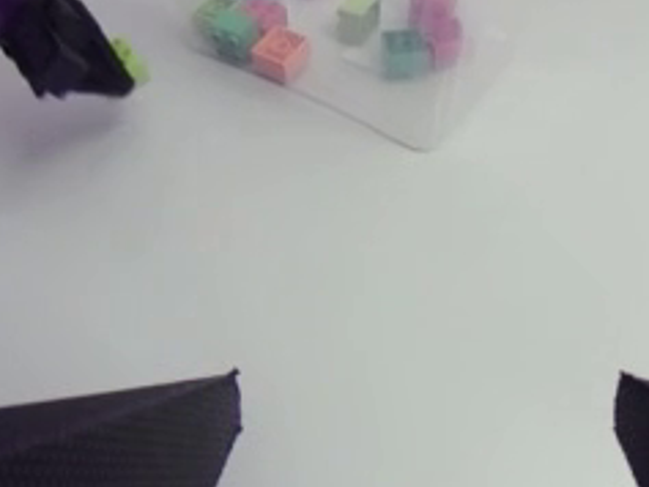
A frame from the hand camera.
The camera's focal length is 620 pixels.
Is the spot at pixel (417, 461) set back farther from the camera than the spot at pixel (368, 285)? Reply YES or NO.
NO
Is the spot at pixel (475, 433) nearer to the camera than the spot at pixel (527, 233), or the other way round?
spot at pixel (475, 433)
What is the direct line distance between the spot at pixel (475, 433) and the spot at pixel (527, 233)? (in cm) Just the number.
13.0
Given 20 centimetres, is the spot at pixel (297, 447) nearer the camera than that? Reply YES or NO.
NO
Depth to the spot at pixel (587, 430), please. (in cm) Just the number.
29.2
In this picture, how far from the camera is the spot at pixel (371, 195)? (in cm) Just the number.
38.7
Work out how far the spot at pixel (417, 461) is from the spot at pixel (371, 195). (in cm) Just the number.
16.7
